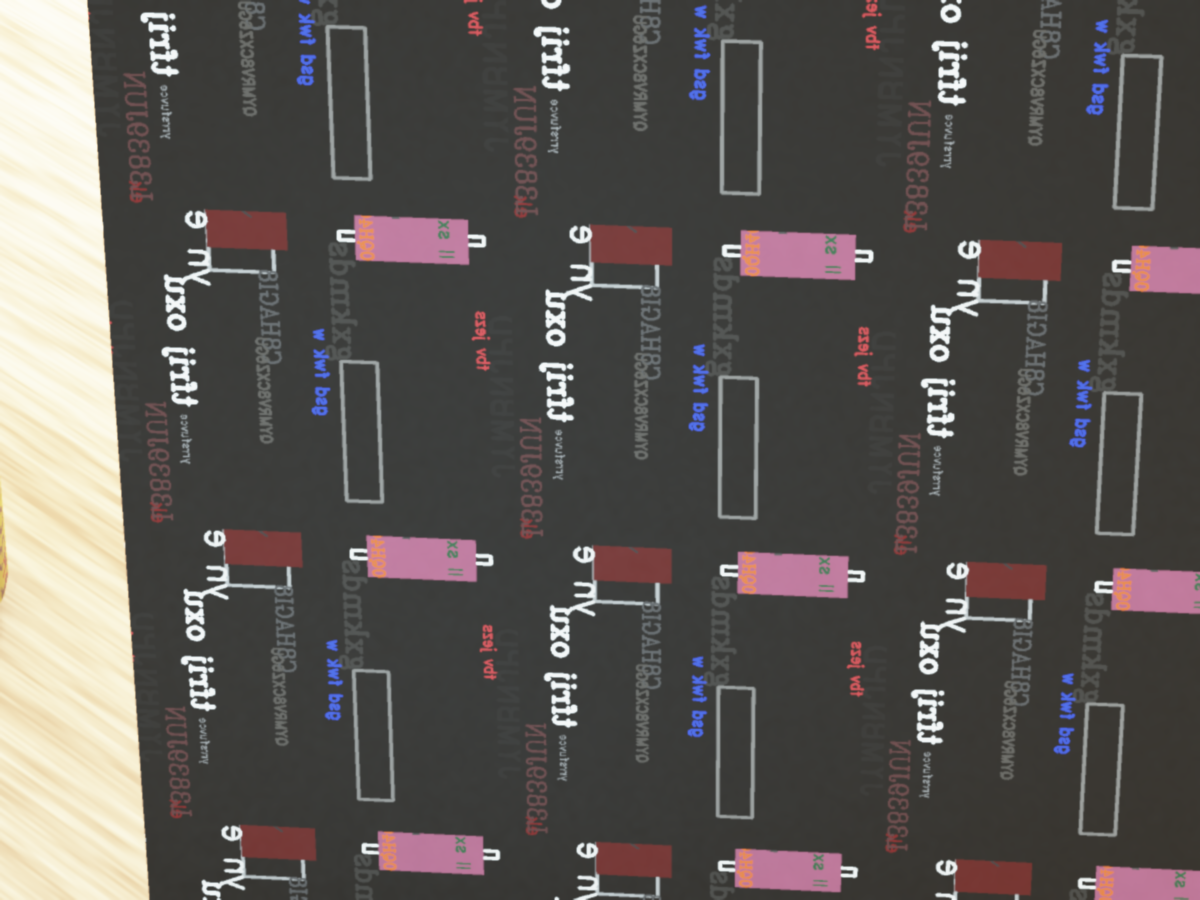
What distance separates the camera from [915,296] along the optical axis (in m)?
0.722

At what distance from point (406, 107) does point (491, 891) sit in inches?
5.35

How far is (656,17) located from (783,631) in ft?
0.335

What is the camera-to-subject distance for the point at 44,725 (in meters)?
0.944

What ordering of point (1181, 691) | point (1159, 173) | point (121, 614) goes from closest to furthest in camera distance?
point (1159, 173) → point (1181, 691) → point (121, 614)

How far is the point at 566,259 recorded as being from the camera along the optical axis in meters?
0.724

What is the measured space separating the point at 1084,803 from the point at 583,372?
103 millimetres

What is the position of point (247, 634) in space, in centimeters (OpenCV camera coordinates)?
(-5.2, 2.7, 76.4)

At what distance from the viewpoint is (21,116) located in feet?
3.708

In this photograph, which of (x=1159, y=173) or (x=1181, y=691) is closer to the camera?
(x=1159, y=173)

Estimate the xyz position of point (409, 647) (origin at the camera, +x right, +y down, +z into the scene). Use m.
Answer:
(-0.028, 0.029, 0.763)

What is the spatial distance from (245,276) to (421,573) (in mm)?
55

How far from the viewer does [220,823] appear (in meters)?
0.784

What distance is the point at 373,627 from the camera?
0.761m

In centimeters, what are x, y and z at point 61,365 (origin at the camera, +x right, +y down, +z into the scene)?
(-10.8, -1.7, 104.6)

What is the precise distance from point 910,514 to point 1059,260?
0.155 feet

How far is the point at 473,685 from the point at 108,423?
0.908ft

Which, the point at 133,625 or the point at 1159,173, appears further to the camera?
the point at 133,625

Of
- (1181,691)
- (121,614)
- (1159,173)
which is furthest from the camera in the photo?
(121,614)

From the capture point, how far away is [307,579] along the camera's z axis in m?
0.757

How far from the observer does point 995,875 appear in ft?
2.546

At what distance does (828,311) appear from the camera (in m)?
0.725

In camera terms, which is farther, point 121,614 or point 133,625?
point 121,614
